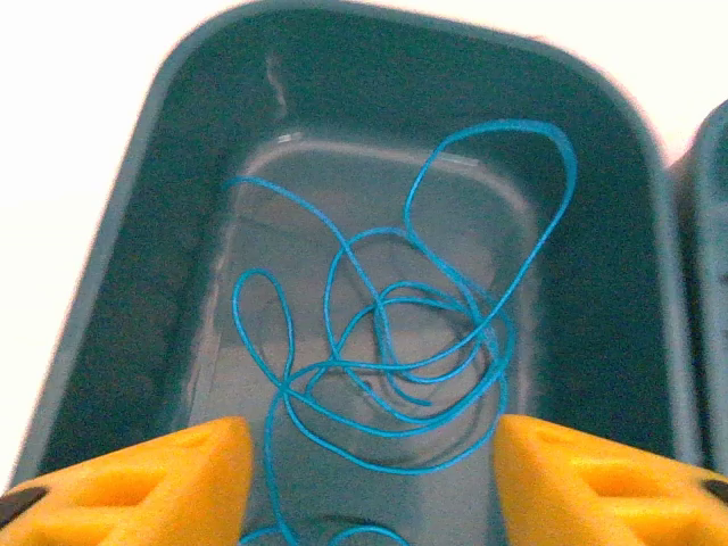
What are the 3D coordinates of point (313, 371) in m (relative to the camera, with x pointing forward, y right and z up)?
(0.174, -0.020, -0.038)

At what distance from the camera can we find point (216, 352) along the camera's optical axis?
6.71 inches

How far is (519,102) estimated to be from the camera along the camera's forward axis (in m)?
0.169

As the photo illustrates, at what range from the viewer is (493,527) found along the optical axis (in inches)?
6.44

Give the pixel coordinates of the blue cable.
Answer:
(424, 366)

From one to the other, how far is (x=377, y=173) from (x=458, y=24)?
69mm

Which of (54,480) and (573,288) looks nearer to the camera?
(54,480)

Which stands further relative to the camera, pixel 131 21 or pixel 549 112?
pixel 131 21

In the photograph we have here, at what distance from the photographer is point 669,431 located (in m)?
0.120

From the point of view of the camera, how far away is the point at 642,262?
14.0 centimetres

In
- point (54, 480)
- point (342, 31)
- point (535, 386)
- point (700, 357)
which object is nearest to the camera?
point (54, 480)

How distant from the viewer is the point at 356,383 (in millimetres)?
174

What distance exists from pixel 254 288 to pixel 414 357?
0.230 ft

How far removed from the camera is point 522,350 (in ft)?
0.601

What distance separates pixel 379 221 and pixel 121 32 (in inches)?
6.10

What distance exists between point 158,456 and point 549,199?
172 millimetres

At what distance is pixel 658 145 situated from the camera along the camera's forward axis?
145 millimetres

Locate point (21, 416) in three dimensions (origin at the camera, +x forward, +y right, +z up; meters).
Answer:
(0.160, -0.124, -0.052)
